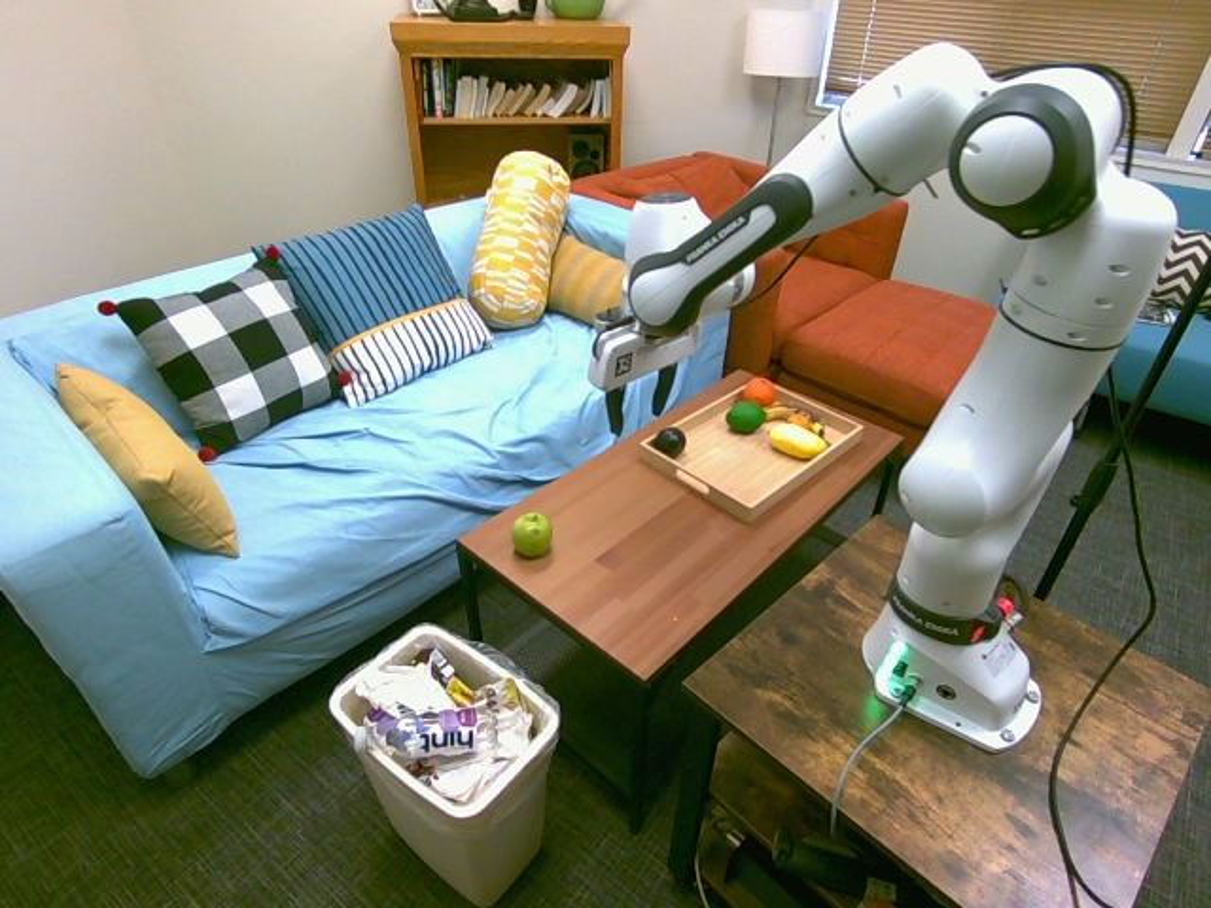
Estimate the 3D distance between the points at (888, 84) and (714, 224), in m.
0.207
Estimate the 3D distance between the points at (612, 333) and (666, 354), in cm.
11.8
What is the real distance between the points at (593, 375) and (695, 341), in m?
0.187
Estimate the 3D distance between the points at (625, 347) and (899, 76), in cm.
46.2
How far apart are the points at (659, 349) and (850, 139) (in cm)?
41.3
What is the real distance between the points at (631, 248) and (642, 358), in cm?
15.8
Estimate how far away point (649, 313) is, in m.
0.889
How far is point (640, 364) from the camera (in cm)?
107.1
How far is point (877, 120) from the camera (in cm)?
70.2
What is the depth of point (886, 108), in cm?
69.5
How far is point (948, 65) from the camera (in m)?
0.659
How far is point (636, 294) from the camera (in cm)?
89.1
